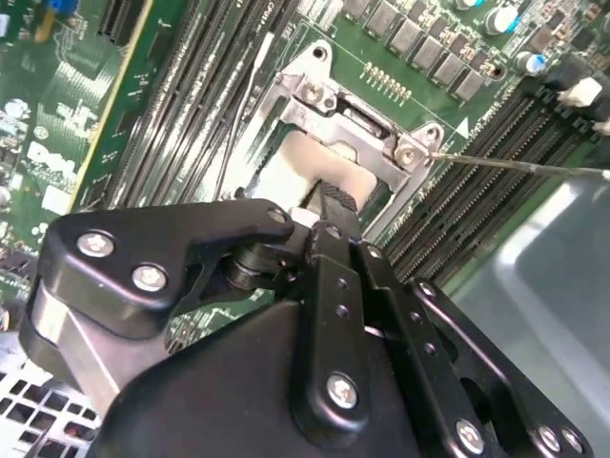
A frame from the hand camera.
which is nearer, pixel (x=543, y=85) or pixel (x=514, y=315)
pixel (x=543, y=85)
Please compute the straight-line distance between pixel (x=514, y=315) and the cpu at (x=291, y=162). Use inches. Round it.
4
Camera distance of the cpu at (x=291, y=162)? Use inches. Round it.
6
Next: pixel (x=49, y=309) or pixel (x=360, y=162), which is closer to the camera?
pixel (x=49, y=309)
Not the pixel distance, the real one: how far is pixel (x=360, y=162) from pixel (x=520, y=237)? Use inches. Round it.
3
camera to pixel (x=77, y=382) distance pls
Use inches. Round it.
3
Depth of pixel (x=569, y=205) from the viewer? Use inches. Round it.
7
